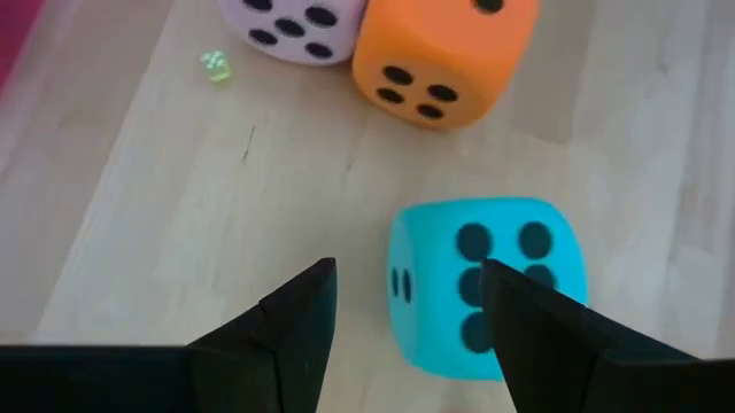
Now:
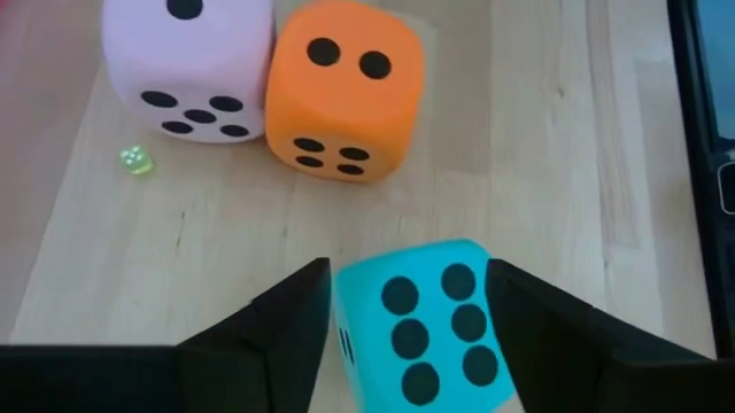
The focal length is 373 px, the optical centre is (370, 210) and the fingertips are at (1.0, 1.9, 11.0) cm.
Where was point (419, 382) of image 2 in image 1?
[480, 330]
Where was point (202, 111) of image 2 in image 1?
[293, 23]
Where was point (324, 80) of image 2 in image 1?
[433, 4]
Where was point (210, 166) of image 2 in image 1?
[285, 86]
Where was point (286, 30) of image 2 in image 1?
out of view
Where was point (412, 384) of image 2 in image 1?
[472, 331]
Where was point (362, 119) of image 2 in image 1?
[462, 55]
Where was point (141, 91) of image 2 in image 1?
out of view
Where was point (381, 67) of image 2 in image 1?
[493, 2]
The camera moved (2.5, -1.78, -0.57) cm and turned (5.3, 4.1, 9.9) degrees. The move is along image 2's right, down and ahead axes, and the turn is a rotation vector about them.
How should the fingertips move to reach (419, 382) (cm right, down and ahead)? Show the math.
In image 1: (480, 330)
Lens distortion: small
With the camera's turn undone = (480, 330) rotated by (-5.3, -4.1, -9.9) degrees = (477, 347)
Shift in x = 477 − 419 = 58 px
Pixels from centre = 477 − 370 = 107 px
Depth = (focal length × move right − pixels from centre × move ahead) / shift = (373 × 2.5 − 107 × (-0.57)) / 58 = (932.5 − (-60.99)) / 58 = 993.49 / 58 = 17.1 cm
Right of the camera = (x − centre x) × depth / focal length = (419 − 370) × 17.1 / 373 = 2.2 cm
Down from the camera = (y − centre y) × depth / focal length = (382 − 210) × 17.1 / 373 = 7.9 cm
Offset = (right, down, depth) − fingertips = (2.2, 7.9, 17.1) − (1.0, 1.9, 11.0) = (1.2, 6.0, 6.1) cm
Between the fingers? no
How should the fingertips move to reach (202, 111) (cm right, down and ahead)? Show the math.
In image 1: (293, 23)
Lens distortion: small
With the camera's turn undone = (293, 23) rotated by (-5.3, -4.1, -9.9) degrees = (241, 79)
Shift in x = 241 − 202 = 39 px
Pixels from centre = 241 − 370 = -129 px
Depth = (focal length × move right − pixels from centre × move ahead) / shift = (373 × 2.5 − (-129) × (-0.57)) / 39 = (932.5 − 73.53) / 39 = 858.97 / 39 = 22.0 cm
Right of the camera = (x − centre x) × depth / focal length = (202 − 370) × 22.0 / 373 = -9.9 cm
Down from the camera = (y − centre y) × depth / focal length = (111 − 210) × 22.0 / 373 = -5.8 cm
Offset = (right, down, depth) − fingertips = (-9.9, -5.8, 22.0) − (1.0, 1.9, 11.0) = (-10.9, -7.7, 11.0) cm
Between the fingers? no
